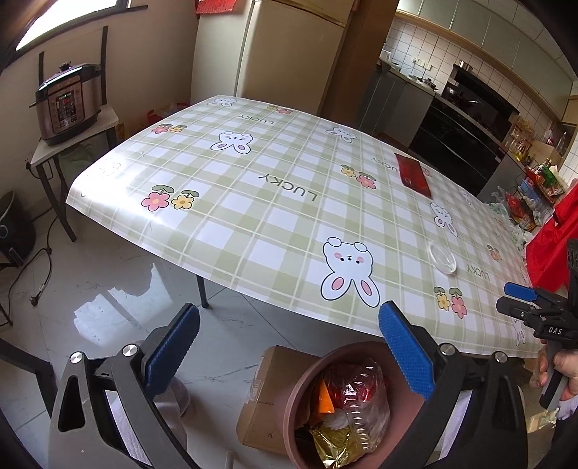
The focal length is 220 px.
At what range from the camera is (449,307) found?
0.25 m

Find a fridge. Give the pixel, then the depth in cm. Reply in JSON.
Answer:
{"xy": [289, 54], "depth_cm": 60.3}

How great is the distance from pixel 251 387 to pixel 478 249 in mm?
649

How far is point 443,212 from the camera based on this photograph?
1.382 feet

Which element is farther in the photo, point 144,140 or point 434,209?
point 434,209

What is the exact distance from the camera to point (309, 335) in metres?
0.68

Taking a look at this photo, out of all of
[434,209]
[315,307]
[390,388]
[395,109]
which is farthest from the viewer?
[395,109]

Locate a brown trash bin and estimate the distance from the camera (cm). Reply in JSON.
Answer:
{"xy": [294, 400], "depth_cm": 23.2}

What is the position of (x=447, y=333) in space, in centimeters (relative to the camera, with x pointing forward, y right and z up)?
(22.5, 21.9, -12.7)

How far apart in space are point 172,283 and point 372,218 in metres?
0.66

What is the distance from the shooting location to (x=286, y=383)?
0.46 metres

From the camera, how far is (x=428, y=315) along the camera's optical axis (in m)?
0.24

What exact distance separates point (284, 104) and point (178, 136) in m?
0.58

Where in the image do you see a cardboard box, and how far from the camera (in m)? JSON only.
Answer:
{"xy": [267, 397], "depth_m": 0.432}

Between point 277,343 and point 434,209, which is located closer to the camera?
point 434,209

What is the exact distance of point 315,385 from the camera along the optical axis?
0.28m

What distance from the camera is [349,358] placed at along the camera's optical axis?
0.33m

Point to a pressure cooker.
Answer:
[69, 103]

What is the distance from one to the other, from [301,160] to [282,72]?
0.54 m

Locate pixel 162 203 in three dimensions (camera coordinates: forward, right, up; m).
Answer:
(0.261, -0.166, 0.049)

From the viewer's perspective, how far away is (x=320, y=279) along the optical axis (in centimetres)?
24.1
